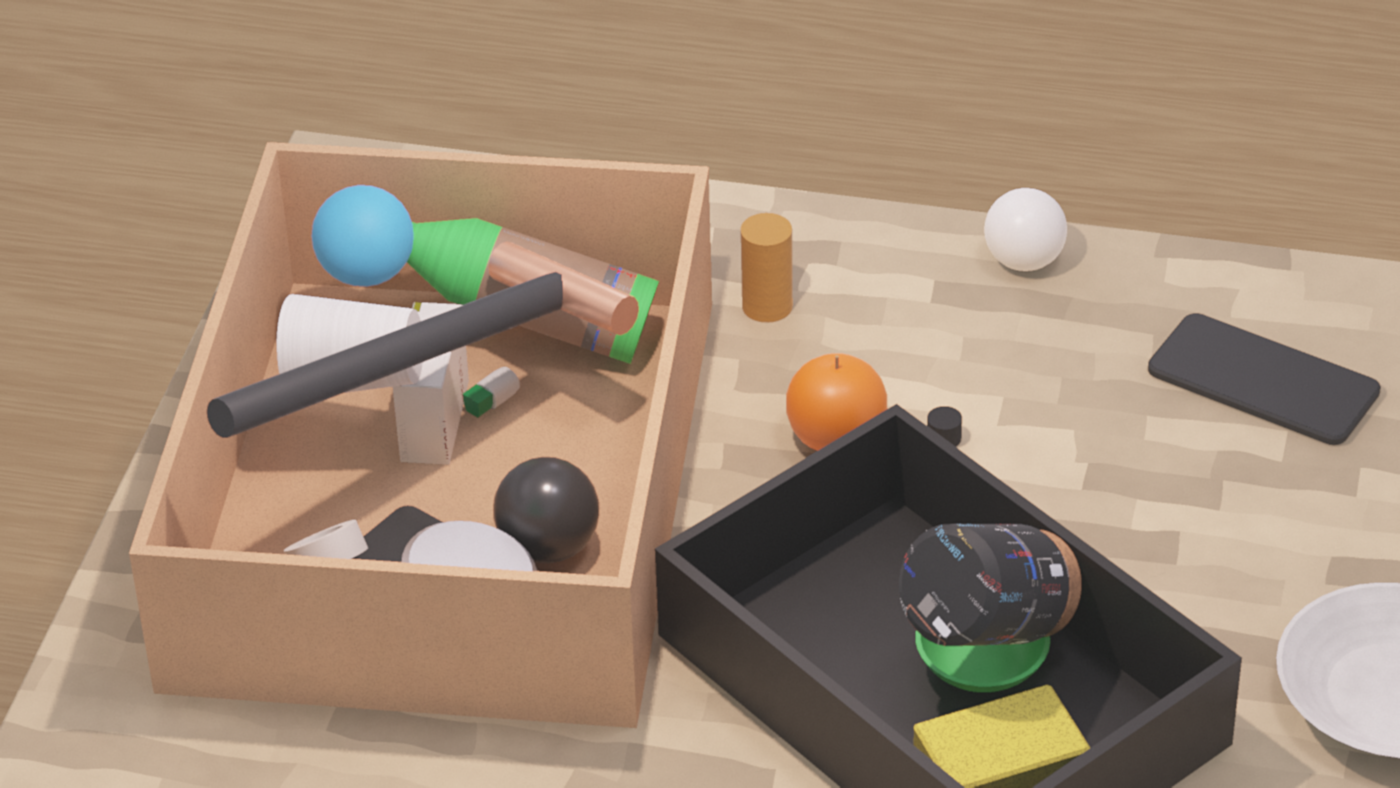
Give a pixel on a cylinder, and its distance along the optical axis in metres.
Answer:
(766, 267), 2.458 metres

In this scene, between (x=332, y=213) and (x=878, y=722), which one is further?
(x=332, y=213)

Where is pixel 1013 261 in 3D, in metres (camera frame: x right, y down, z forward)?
(0.215, -0.091, 2.501)

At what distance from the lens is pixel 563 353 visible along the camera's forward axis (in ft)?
8.094

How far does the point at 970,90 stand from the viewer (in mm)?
3895

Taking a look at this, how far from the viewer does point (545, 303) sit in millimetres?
2346

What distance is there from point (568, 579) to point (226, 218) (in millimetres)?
1698

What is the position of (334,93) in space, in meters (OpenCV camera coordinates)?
(-0.393, -0.323, 3.916)

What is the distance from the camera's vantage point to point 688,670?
224.6 centimetres

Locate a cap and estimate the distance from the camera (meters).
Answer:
(946, 423), 2.383 meters

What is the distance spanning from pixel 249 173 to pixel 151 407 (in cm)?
37.1

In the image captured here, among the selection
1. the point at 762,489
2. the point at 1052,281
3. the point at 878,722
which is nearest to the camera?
the point at 878,722

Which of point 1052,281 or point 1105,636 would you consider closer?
point 1105,636

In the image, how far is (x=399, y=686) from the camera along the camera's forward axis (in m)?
2.211

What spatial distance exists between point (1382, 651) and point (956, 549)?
11.50 inches

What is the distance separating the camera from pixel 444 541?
2252 millimetres

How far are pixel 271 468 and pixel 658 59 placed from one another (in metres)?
1.632

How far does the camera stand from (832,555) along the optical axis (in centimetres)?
231.5

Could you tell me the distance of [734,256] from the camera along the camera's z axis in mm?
2545
